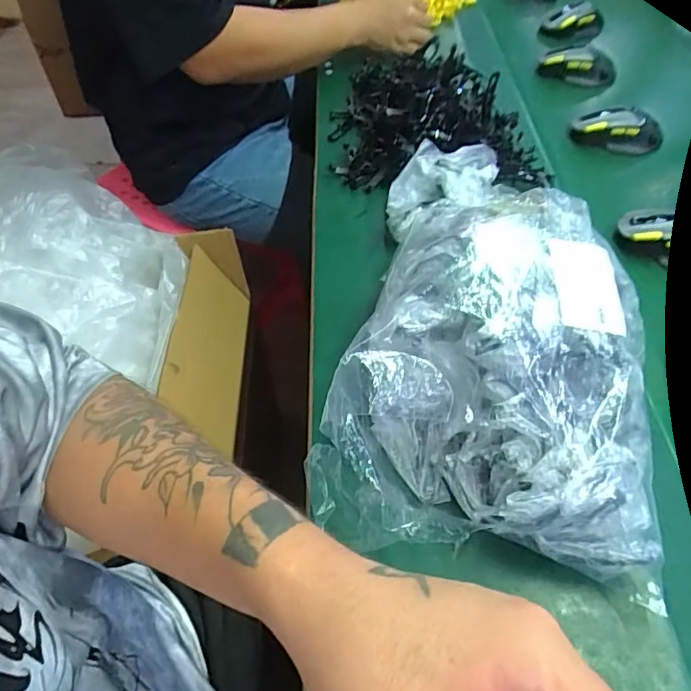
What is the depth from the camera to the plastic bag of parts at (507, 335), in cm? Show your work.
Edges: (461, 147), (461, 542)
Physical size parallel to the image plane ≈ 30.4 cm
Apparent size = 542 - 147 = 395 px
Focal length ≈ 520 px
Distance = focal length × physical size / apparent size = 520 × 30.4 / 395 = 40.0 cm
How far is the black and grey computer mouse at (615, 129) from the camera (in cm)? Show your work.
Edges: (568, 131), (662, 131)
Physical size parallel to the image plane ≈ 11.9 cm
Apparent size = 662 - 568 = 94 px
Distance = focal length × physical size / apparent size = 520 × 11.9 / 94 = 65.8 cm
